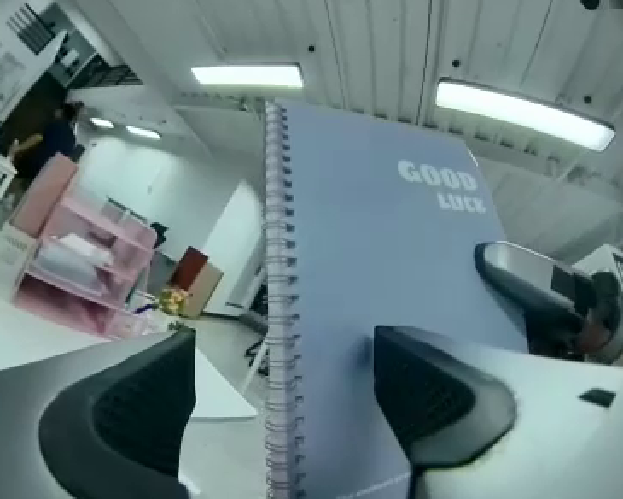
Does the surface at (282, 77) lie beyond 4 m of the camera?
No.
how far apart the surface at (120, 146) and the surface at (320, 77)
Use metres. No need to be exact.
5.21 m.
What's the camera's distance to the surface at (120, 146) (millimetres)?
4650 mm.
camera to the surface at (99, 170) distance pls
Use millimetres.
4530 mm.
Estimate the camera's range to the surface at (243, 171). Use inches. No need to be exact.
157 in.
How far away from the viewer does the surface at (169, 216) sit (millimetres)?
3950 mm.
